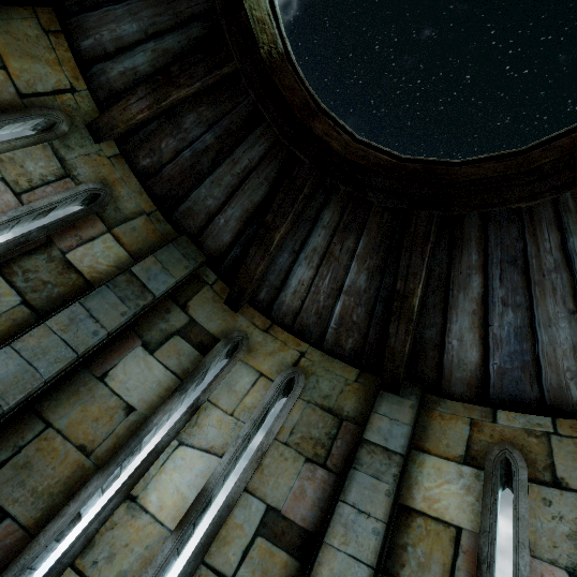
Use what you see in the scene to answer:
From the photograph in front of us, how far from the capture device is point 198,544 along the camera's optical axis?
10.3ft

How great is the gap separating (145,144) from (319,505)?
4676 millimetres

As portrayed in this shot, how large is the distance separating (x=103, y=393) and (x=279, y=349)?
2.23m

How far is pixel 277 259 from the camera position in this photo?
441 cm

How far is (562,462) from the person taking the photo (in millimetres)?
3366

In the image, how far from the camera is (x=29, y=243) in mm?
3739

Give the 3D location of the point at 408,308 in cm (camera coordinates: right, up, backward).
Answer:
(122, -21, -353)

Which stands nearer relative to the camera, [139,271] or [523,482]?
[523,482]

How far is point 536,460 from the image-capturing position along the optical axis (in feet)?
11.4

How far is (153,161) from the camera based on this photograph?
4.49m

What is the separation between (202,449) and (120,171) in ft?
12.3

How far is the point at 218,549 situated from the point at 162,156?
4372mm

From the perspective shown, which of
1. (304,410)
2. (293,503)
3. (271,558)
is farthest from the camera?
(304,410)

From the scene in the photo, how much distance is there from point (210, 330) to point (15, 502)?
2.50 metres

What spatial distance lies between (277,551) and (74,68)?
5.83m

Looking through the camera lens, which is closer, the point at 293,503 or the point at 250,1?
the point at 250,1

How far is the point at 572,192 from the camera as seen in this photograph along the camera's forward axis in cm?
262

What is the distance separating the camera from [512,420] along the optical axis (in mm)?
3892

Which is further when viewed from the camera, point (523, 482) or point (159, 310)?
point (159, 310)

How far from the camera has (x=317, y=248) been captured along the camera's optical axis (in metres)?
4.01

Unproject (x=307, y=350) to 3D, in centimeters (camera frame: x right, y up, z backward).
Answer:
(27, -90, -497)

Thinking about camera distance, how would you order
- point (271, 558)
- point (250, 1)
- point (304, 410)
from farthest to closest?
point (304, 410)
point (271, 558)
point (250, 1)

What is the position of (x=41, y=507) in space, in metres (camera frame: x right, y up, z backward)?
(-2.16, -1.91, -2.97)
